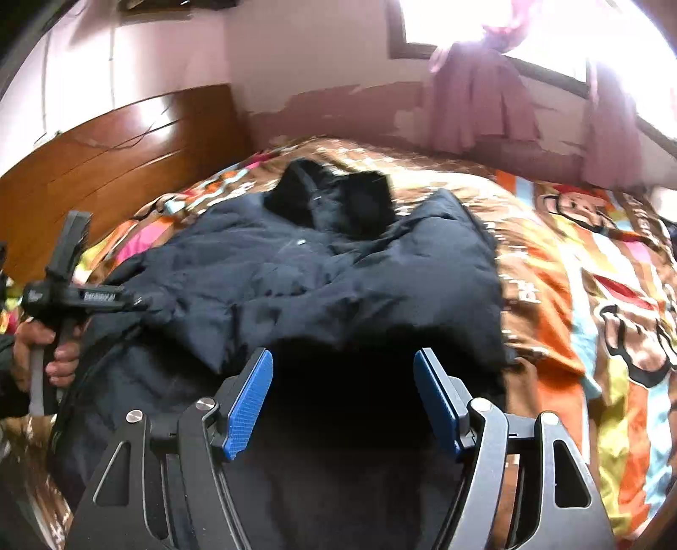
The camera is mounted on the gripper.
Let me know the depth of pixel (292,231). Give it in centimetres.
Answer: Approximately 42cm.
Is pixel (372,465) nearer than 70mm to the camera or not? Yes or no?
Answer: No
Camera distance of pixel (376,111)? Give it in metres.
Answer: 1.03m or so.
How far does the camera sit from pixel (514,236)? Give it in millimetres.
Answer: Close to 341mm.
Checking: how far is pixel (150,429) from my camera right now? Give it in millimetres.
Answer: Its depth is about 59mm.
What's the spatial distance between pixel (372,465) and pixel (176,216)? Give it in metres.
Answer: Looks like 0.76m.
